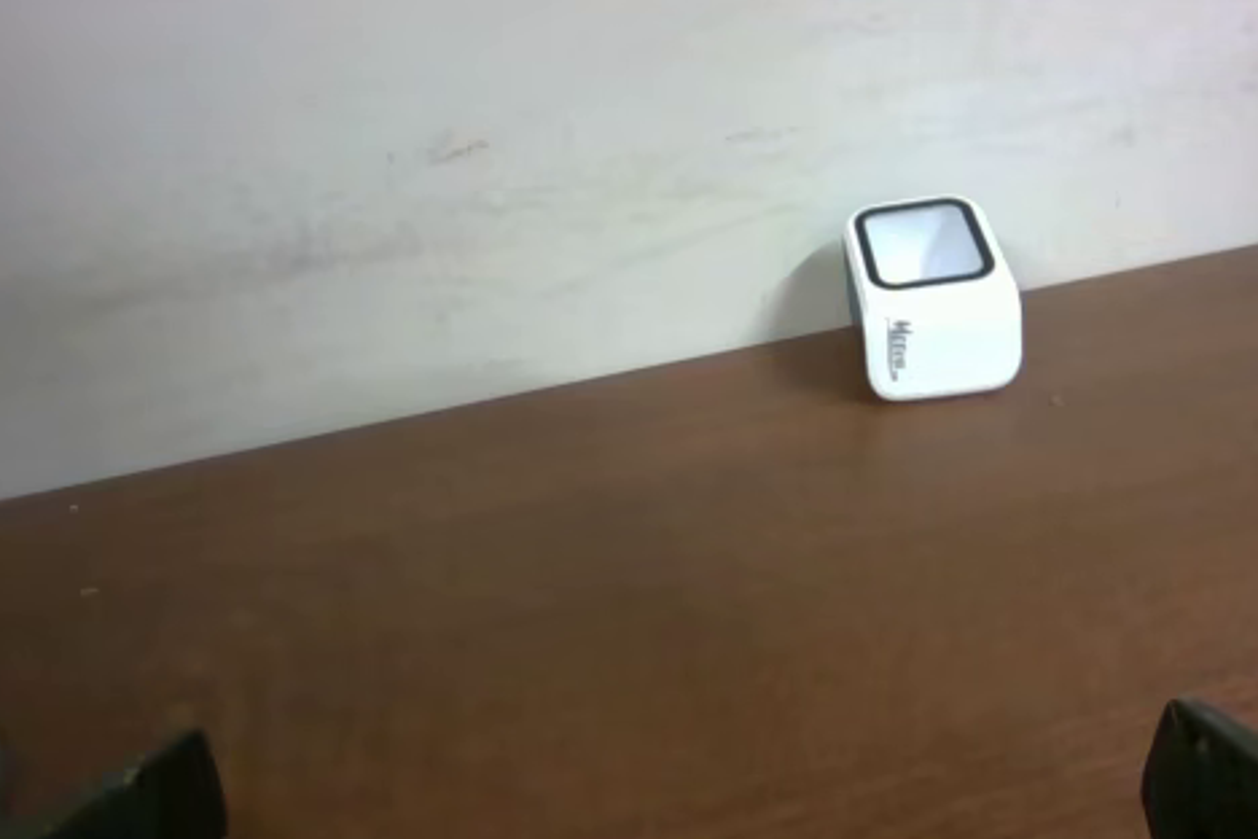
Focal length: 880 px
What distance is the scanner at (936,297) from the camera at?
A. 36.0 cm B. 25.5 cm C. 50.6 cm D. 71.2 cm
C. 50.6 cm
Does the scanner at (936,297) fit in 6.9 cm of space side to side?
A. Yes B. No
B. No
